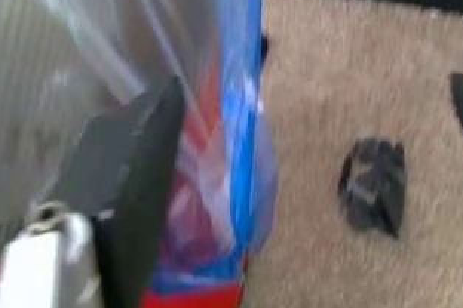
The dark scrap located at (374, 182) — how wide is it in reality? 5.1 cm
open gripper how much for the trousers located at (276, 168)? I can't tell, because I don't see any trousers.
